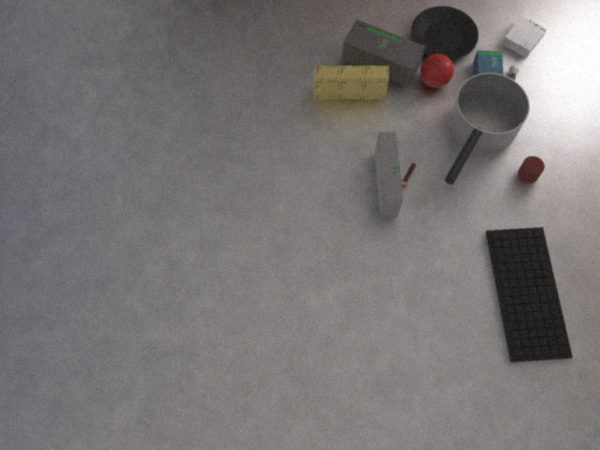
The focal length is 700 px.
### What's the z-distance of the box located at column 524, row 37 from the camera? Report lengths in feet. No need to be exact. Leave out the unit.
6

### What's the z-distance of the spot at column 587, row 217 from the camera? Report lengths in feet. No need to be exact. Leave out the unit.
5

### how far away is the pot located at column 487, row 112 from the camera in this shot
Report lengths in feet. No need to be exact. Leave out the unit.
6

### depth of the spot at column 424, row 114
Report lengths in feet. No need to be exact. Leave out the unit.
6

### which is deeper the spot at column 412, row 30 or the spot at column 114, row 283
spot at column 412, row 30

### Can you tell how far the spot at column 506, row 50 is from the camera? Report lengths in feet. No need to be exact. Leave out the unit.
6

